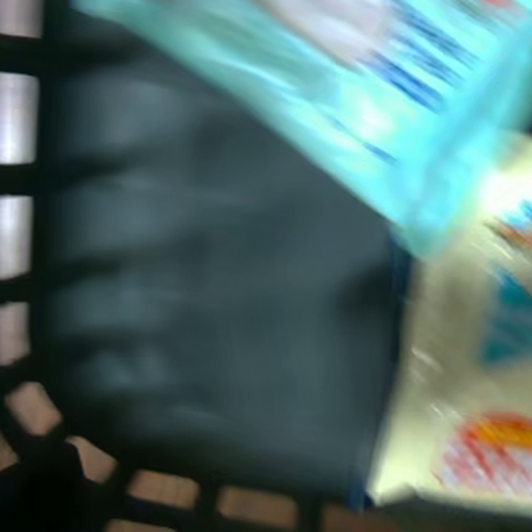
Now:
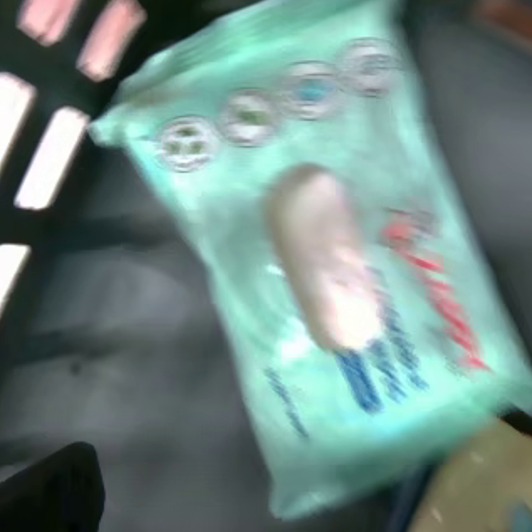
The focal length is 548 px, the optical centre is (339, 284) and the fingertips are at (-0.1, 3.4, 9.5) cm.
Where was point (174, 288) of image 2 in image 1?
[165, 91]
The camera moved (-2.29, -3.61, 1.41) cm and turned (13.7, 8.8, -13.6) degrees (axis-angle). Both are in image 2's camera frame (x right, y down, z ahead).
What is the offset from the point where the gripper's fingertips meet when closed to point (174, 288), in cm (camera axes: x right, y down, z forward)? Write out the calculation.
Same point in image 1: (165, 91)
Lens distortion: small
With the camera's turn undone = (165, 91) rotated by (-13.7, -8.8, 13.6) degrees = (118, 178)
Parallax in y = 178 - 288 = -110 px
Pixels from centre = 178 - 284 = -106 px
Depth = (focal length · move down - pixels from centre · move ahead) / parallax = (548 · (-3.61) - (-106) · 1.41) / (-110) = (-1978.28 - (-149.46)) / (-110) = -1828.82 / (-110) = 16.6 cm
Right of the camera = (x - centre x) · depth / focal length = (174 - 339) · 16.6 / 548 = -5.0 cm
Down from the camera = (y - centre y) · depth / focal length = (288 - 284) · 16.6 / 548 = 0.1 cm
From the fingertips = (right, down, depth) - fingertips = (-5.0, 0.1, 16.6) - (-0.1, 3.4, 9.5) = (-4.9, -3.3, 7.1) cm
Would the fingertips close on that exact spot? no
